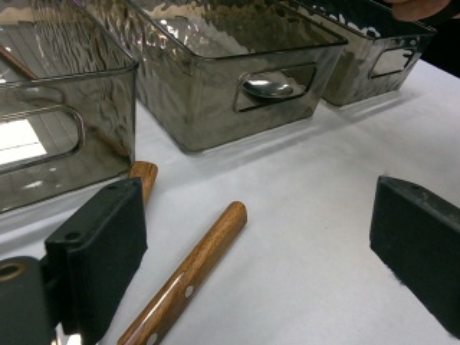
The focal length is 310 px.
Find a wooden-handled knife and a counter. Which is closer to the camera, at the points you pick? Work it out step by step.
Wooden-handled knife: at (189, 276), depth ~ 15.1 cm
Counter: at (318, 216), depth ~ 21.7 cm
Comparison: 15.1 < 21.7
Closer to the camera: wooden-handled knife
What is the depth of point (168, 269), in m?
0.166
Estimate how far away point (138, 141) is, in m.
0.235
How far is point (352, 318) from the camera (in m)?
0.167
